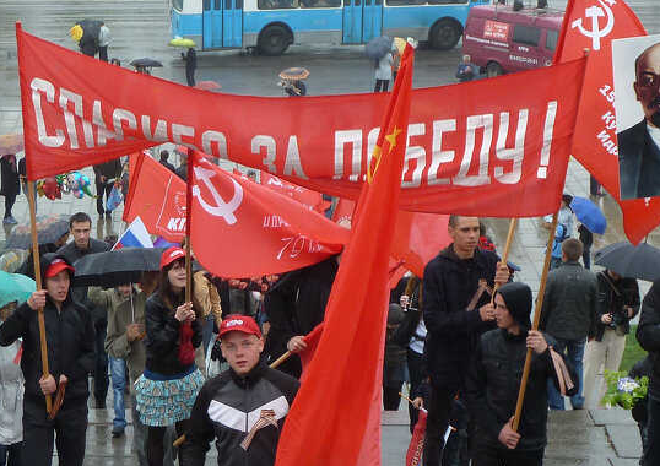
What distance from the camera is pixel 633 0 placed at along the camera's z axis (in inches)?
1659

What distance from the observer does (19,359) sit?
327 inches

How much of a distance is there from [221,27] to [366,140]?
27332 mm

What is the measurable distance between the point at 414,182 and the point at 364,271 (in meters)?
1.24

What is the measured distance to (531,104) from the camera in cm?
721

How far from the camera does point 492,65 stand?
32.0 metres

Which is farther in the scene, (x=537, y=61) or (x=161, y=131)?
(x=537, y=61)

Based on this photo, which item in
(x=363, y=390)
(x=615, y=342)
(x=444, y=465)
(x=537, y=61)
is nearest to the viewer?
(x=363, y=390)

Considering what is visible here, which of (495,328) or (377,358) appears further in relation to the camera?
(495,328)

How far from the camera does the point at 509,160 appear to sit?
286 inches

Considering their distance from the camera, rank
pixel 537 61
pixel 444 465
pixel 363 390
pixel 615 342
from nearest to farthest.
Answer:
1. pixel 363 390
2. pixel 444 465
3. pixel 615 342
4. pixel 537 61

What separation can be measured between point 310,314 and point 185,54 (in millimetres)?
24523

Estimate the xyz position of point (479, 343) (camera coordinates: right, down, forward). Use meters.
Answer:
(0.78, 0.58, 7.24)

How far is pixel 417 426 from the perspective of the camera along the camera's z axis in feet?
27.7

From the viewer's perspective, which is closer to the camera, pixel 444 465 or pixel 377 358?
pixel 377 358

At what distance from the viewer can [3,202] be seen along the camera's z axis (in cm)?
2215

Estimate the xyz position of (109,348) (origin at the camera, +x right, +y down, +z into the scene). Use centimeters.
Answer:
(-154, 81, 953)

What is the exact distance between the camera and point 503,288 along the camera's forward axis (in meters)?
7.17

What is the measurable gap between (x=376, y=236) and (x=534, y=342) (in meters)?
1.07

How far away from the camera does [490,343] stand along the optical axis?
716cm

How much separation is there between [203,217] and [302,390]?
7.83 ft

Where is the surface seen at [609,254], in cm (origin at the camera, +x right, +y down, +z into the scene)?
(220, 17, 1095)

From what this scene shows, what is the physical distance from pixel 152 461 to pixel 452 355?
2.03 m
